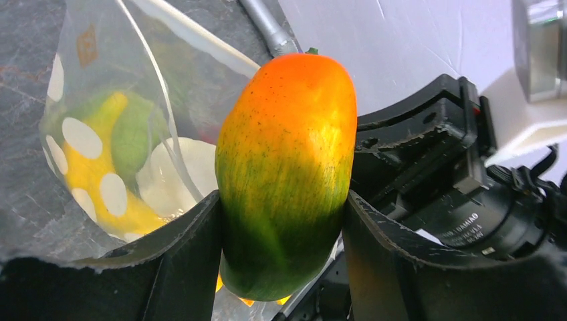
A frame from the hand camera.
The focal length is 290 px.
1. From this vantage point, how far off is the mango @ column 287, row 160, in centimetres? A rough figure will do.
11 centimetres
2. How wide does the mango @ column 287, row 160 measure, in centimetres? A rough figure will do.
6 centimetres
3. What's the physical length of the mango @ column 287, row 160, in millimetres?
107 millimetres
